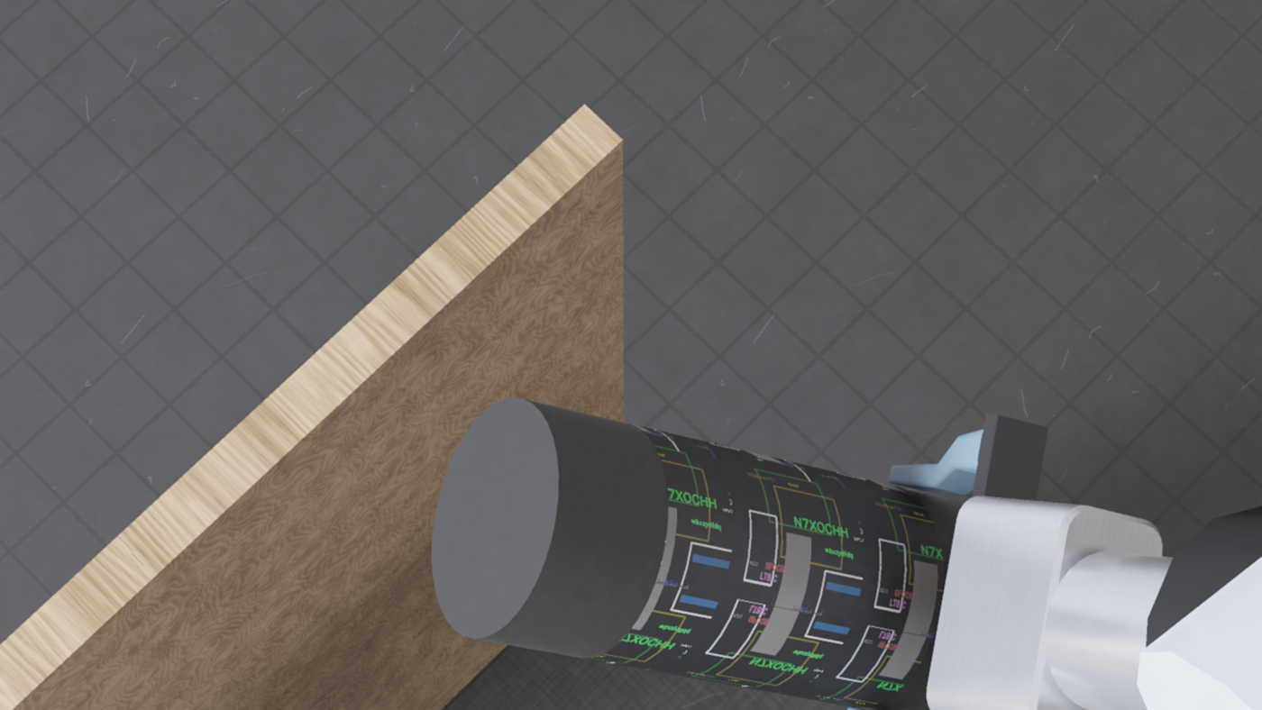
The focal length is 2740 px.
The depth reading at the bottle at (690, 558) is 844 mm.
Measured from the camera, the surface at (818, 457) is 2179 mm away.
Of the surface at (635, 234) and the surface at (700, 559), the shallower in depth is the surface at (700, 559).
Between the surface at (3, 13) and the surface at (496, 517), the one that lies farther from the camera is the surface at (3, 13).
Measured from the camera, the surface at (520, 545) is 833 mm away.
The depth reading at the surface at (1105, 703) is 805 mm.
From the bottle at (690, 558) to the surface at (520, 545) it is 53 mm.
